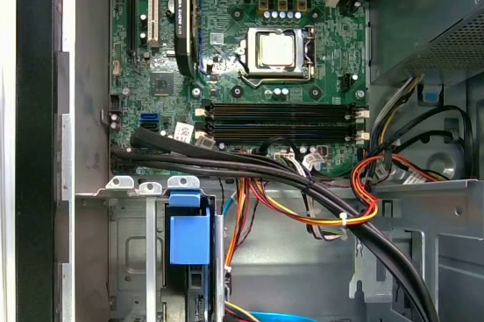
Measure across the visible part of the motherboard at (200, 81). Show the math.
Physical size ≈ 24.5 cm
Opposite edges: (110, 81), (365, 81)
Apparent size = 365 - 110 = 255 px
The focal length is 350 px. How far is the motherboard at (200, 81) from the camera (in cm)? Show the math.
Depth = focal length × physical size / apparent size = 350 × 24.5 / 255 = 33.6 cm
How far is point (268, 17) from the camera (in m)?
0.329
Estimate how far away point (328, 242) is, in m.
0.349
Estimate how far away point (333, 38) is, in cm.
33.3
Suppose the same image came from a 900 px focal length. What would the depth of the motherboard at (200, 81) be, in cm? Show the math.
Depth = focal length × physical size / apparent size = 900 × 24.5 / 255 = 86.5 cm
